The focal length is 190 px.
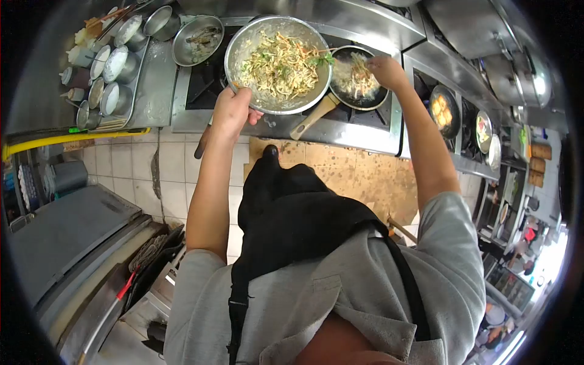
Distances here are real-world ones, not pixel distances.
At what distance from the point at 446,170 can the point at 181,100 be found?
0.688m

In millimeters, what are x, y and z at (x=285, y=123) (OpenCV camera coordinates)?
(-7, -168, 528)

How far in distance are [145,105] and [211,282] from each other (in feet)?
1.931

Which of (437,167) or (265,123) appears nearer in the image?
(437,167)

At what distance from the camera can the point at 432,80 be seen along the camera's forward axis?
0.514 meters

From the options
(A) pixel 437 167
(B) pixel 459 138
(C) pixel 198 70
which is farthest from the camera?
(B) pixel 459 138

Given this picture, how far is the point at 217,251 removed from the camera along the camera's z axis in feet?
1.071

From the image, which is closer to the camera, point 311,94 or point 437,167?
point 437,167

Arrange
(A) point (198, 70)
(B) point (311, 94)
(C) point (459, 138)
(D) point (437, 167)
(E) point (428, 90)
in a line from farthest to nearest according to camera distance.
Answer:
1. (C) point (459, 138)
2. (E) point (428, 90)
3. (A) point (198, 70)
4. (B) point (311, 94)
5. (D) point (437, 167)

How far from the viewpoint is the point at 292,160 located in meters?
1.275

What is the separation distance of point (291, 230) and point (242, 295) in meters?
0.121

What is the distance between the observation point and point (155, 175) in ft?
3.937

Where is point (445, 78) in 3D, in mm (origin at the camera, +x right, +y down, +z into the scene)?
(723, -471, 524)

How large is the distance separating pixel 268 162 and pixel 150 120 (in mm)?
487

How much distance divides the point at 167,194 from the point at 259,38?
138.3 centimetres

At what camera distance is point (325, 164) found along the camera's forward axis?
130.9 centimetres

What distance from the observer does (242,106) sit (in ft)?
0.955

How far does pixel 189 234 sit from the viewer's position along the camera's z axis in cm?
29.7

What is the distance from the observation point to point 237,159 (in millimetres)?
1278

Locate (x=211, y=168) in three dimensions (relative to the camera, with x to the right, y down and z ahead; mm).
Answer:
(-127, -22, 292)

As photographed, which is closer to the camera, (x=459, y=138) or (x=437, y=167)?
(x=437, y=167)

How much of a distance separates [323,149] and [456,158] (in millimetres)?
879

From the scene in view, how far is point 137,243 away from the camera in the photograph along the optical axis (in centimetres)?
89.3
